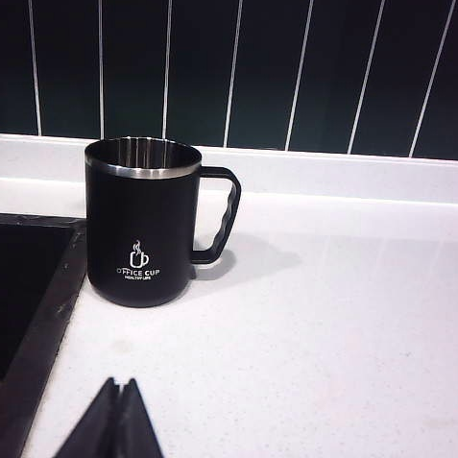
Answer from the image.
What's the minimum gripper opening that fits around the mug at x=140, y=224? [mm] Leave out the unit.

112

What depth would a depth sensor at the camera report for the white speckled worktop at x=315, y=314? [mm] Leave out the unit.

333

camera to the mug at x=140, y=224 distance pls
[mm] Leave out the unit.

291

